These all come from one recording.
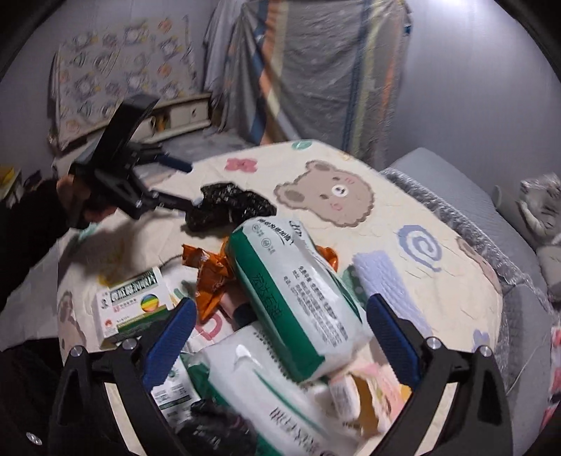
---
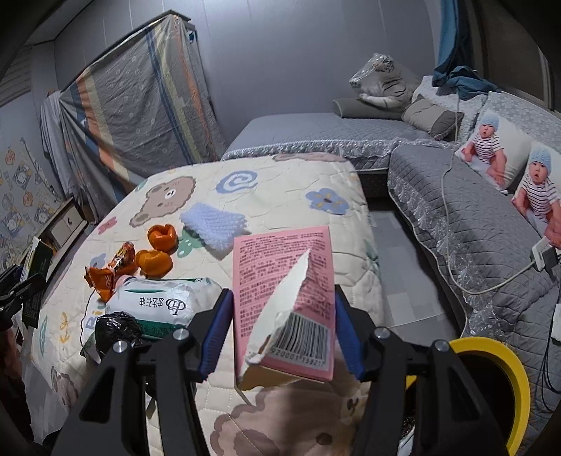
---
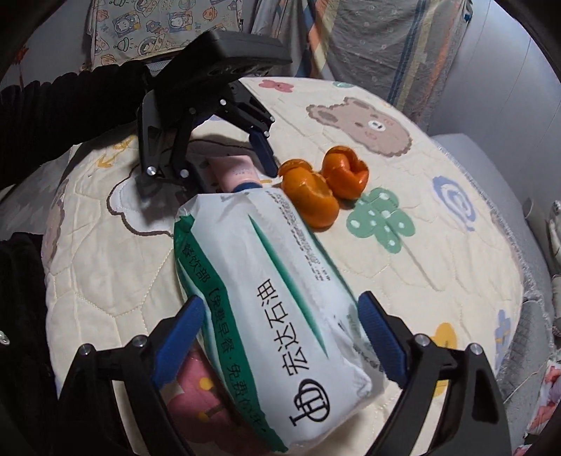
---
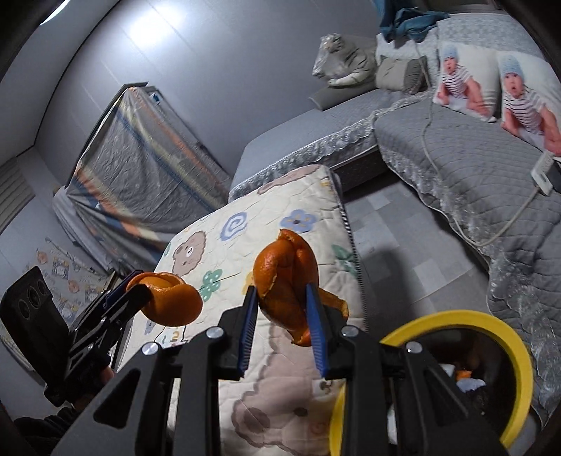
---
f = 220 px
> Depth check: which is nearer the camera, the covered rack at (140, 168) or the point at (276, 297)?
The point at (276, 297).
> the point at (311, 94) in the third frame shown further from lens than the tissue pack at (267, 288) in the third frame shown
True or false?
True.
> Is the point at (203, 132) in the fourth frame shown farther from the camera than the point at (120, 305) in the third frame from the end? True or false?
True.
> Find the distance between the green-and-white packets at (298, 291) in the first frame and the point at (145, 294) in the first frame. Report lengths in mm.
177 millimetres.
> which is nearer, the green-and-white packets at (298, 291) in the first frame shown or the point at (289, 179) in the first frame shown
The green-and-white packets at (298, 291) in the first frame shown.
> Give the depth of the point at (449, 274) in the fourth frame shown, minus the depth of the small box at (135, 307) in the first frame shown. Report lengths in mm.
468 millimetres.
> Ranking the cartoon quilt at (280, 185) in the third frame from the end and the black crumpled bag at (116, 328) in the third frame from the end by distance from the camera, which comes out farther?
The cartoon quilt.
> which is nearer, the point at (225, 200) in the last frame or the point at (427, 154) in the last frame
The point at (427, 154) in the last frame.
